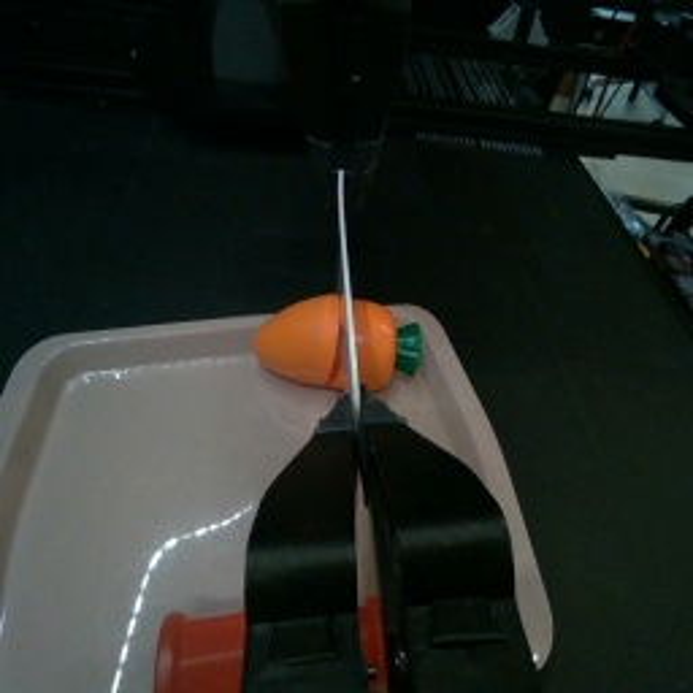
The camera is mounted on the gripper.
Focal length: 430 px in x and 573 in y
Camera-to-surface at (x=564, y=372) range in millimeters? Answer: 254 millimetres
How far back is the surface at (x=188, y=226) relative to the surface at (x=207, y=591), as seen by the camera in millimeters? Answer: 116 millimetres
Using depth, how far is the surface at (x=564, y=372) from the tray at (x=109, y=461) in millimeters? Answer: 248 millimetres
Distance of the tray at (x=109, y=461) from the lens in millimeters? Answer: 191 millimetres
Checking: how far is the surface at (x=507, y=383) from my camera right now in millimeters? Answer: 243 millimetres
